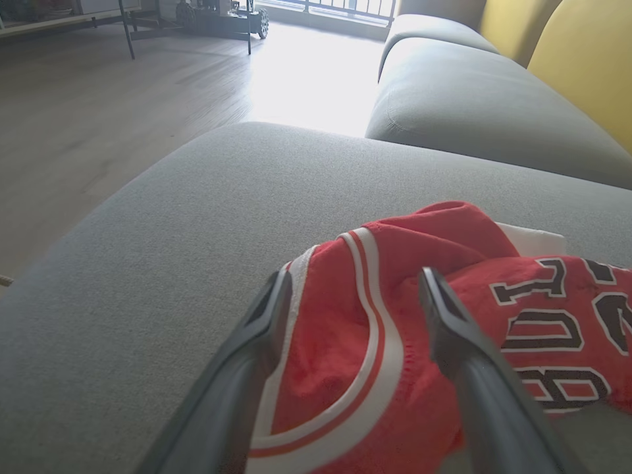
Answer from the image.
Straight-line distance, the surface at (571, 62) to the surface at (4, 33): 250.7 cm.
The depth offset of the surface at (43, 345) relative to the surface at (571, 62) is -70.0 cm.
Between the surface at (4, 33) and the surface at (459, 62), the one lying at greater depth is the surface at (4, 33).
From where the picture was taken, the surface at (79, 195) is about 90.9 cm away.
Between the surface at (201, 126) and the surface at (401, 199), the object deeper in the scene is the surface at (201, 126).
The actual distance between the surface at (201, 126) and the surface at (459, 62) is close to 93.5 cm.
